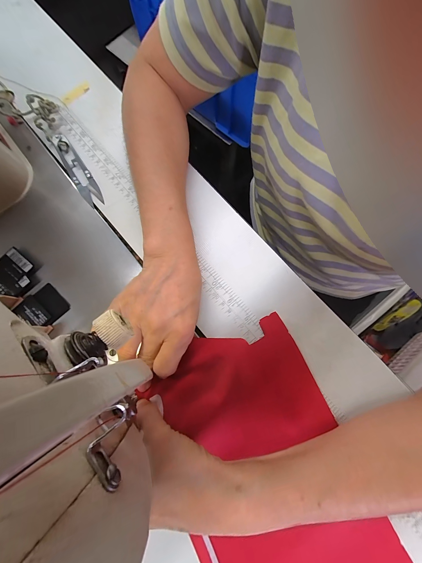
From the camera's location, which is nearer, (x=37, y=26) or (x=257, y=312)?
(x=257, y=312)

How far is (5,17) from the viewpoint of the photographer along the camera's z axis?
0.345m

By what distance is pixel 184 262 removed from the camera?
21.4cm

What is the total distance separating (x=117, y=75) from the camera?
2.721 feet

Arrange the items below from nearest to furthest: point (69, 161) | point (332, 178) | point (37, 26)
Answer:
point (332, 178)
point (69, 161)
point (37, 26)

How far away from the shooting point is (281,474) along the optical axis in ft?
0.516

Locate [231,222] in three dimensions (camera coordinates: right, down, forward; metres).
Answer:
(0.024, -0.068, 0.272)

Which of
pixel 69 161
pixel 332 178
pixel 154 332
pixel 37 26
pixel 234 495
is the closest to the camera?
pixel 234 495

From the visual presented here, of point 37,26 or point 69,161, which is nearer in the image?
point 69,161

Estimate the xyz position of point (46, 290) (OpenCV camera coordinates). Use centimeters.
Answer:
(-17.6, 0.9, 25.3)

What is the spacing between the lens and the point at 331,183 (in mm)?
213

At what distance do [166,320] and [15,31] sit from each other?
51.2cm

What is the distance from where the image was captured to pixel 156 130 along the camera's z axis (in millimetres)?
232

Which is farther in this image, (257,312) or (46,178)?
(46,178)

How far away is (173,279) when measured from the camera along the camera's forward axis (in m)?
0.203

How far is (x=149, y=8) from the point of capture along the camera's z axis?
17.88 inches

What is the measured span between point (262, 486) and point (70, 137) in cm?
39.7

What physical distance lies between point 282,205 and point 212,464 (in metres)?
0.252

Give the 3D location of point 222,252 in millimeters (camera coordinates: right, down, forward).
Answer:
(13, -33, 266)

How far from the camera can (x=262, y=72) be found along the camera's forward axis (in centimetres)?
20.2

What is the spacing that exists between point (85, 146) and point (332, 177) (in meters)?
0.285

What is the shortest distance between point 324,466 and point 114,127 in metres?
0.401

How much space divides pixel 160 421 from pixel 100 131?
0.337 m
